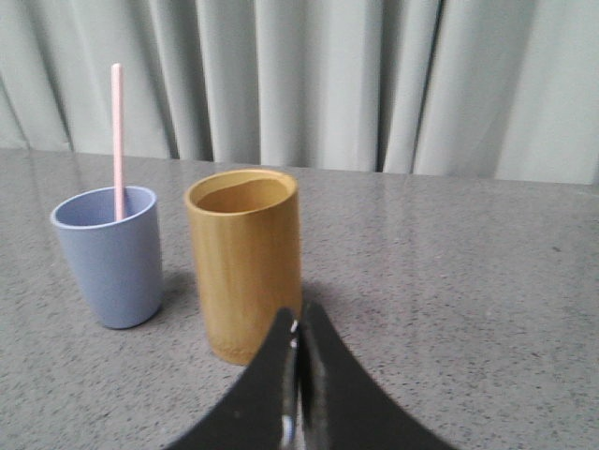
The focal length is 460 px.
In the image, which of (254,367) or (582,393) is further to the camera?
(582,393)

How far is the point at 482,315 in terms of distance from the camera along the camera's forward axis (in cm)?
39.3

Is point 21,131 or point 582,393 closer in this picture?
point 582,393

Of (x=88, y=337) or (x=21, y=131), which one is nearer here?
(x=88, y=337)

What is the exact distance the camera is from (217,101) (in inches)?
28.89

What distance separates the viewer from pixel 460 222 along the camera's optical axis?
0.544m

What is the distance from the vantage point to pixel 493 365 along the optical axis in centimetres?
34.2

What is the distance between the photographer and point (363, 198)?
61.3 centimetres

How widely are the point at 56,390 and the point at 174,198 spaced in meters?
0.337

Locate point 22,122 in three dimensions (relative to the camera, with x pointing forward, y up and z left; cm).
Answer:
(83.6, 16.5, 49.2)

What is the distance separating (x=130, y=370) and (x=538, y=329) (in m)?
0.322

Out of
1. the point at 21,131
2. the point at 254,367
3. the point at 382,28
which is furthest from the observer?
the point at 21,131

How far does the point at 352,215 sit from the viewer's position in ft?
1.878

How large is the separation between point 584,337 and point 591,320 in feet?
0.086

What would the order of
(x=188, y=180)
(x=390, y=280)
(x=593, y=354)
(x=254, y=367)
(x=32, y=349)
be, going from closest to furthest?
(x=254, y=367) → (x=593, y=354) → (x=32, y=349) → (x=390, y=280) → (x=188, y=180)

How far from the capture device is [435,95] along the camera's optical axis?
0.628 metres

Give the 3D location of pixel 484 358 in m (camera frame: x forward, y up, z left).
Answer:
(0.349, -0.108, -0.141)

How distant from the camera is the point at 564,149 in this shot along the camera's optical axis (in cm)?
62.8

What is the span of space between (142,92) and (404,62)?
0.415 metres

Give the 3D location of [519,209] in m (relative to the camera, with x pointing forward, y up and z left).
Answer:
(0.567, 0.006, -0.273)

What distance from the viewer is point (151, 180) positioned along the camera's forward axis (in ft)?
2.305

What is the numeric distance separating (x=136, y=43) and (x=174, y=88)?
8.7 centimetres

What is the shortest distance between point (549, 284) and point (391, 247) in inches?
5.96
